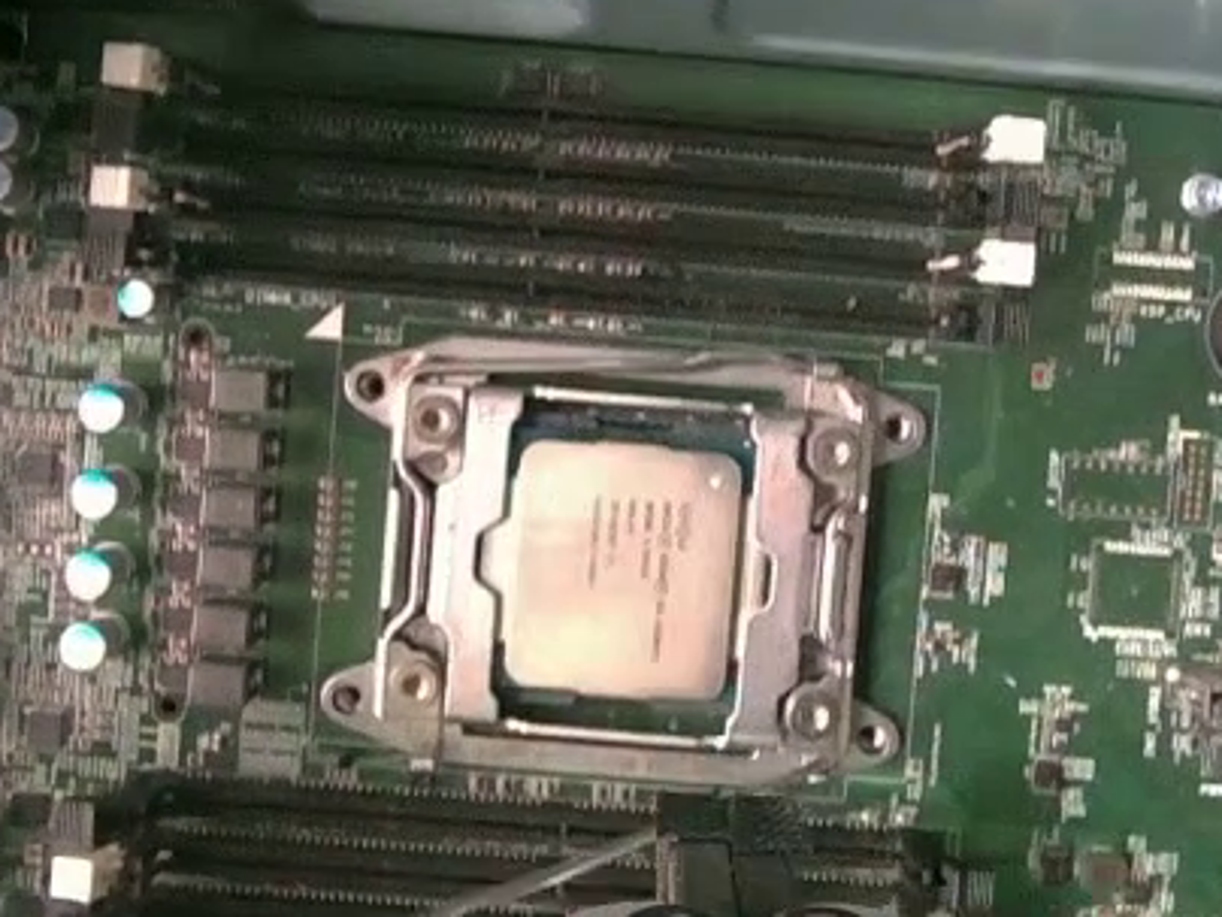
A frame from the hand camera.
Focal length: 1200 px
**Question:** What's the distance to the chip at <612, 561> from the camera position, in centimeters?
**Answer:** 20.9cm.

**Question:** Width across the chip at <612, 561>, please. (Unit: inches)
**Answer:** 1.7in.

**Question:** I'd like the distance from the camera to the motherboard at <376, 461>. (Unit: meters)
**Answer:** 0.216m.

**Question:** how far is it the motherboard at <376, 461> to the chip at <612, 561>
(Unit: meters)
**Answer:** 0.047m.

